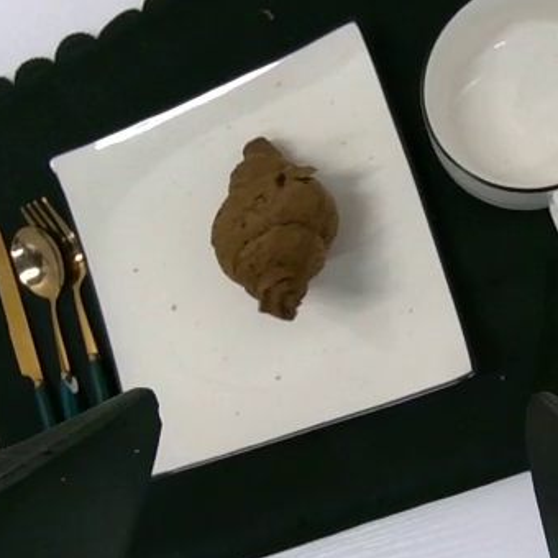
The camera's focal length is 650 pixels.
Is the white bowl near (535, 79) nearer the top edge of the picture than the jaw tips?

Yes.

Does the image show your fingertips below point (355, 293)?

Yes.

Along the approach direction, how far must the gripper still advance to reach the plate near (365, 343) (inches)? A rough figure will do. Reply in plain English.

The axial distance from the jaws to the plate near (365, 343) is 6 in.

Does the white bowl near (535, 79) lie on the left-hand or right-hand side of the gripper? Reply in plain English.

In this image, the white bowl near (535, 79) sits on the gripper's right.

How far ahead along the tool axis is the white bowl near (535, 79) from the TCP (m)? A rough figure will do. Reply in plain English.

Only counting the approach direction, the white bowl near (535, 79) is forward of the fingertip plane by 0.23 m.

